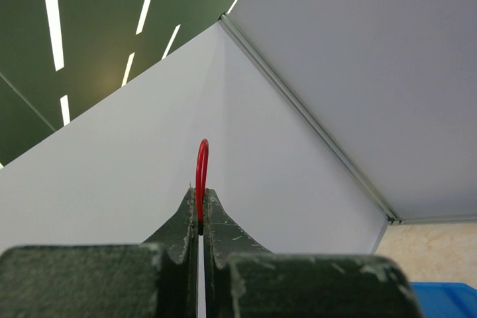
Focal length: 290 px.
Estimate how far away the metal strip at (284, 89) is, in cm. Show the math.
Physical span ≈ 96.5 cm
Edges: (221, 16), (396, 220)
Span in pixels = √((396 − 221)² + (220 − 16)²) = 269 px
Distance = focal length × physical span ÷ span in pixels = 290 × 96.5 ÷ 269 = 104.0 cm
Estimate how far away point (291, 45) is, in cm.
89.7
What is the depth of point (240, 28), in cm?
98.3
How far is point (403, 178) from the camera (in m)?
0.927
